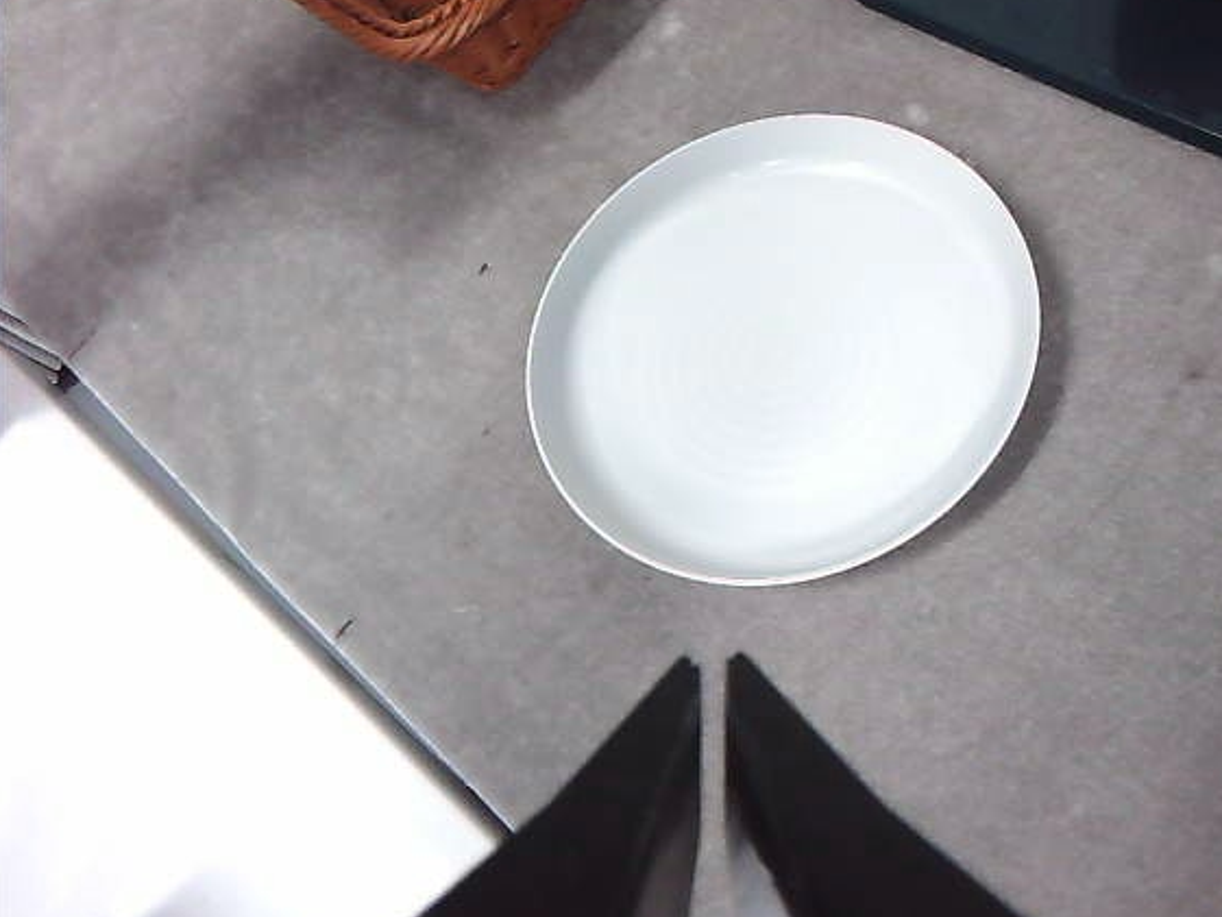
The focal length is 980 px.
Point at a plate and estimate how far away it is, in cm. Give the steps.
Pixel: (783, 347)
Edges: (548, 467), (1019, 231)
Apparent span = √((1019 − 548)² + (467 − 231)²) = 527 px
Actual span ≈ 18.6 cm
Distance from the camera = focal length × actual span / apparent span = 980 × 18.6 / 527 = 34.6 cm
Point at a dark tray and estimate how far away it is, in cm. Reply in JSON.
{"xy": [1083, 31], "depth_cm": 37.4}
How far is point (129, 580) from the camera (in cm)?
41.4
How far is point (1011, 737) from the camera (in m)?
0.30
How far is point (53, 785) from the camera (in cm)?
38.7
